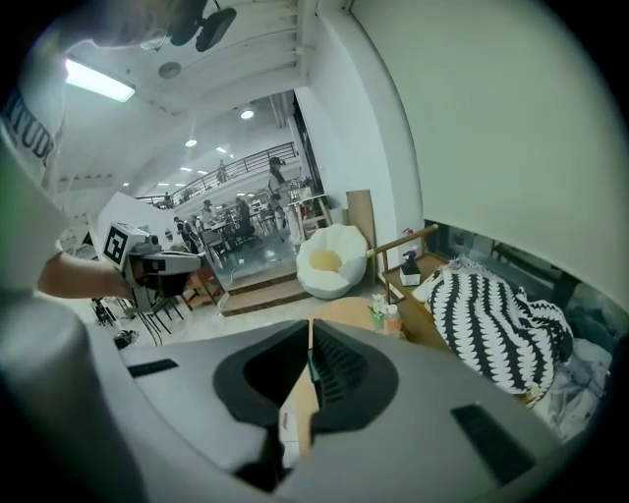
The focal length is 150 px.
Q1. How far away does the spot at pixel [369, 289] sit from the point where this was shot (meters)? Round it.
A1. I'd say 1.55 meters.

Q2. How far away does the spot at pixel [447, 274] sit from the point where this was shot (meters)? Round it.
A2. I'd say 0.40 meters.

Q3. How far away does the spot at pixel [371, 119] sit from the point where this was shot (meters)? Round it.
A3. I'd say 0.75 meters.

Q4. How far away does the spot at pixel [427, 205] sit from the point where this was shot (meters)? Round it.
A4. I'd say 0.83 meters.

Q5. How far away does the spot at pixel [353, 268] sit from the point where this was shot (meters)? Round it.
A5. I'd say 1.40 meters.

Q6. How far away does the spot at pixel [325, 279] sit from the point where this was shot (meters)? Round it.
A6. I'd say 1.47 meters.

